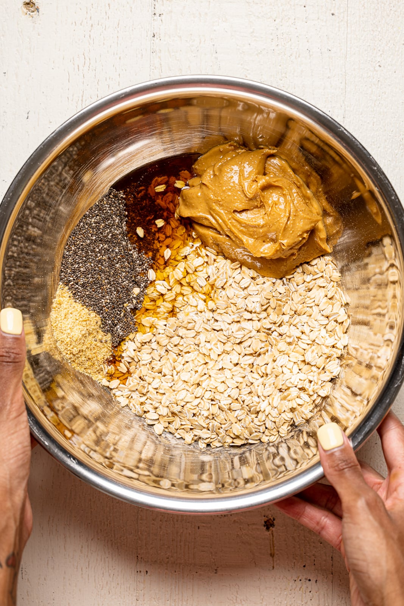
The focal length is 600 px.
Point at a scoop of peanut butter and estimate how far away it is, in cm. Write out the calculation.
Position in the image: (258, 210)
Edges: (194, 177), (331, 248)
Size in the image = sqrt((331 - 194)**2 + (248 - 177)**2) = 154 px
Physical size ~ 10.1 cm
Depth = focal length * physical size / size in the image = 600 * 10.1 / 154 = 39.4 cm
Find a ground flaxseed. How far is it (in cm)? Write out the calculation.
Position in the image: (79, 334)
Edges: (57, 288), (101, 378)
Size in the image = sqrt((101 - 57)**2 + (378 - 288)**2) = 100 px
Physical size ~ 6.7 cm
Depth = focal length * physical size / size in the image = 600 * 6.7 / 100 = 40.2 cm
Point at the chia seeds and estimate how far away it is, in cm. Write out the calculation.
Position in the image: (106, 266)
Edges: (96, 202), (118, 344)
Size in the image = sqrt((118 - 96)**2 + (344 - 202)**2) = 144 px
Physical size ~ 9.7 cm
Depth = focal length * physical size / size in the image = 600 * 9.7 / 144 = 40.4 cm
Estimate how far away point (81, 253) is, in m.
0.40
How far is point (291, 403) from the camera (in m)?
0.39
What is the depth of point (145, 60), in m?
0.42
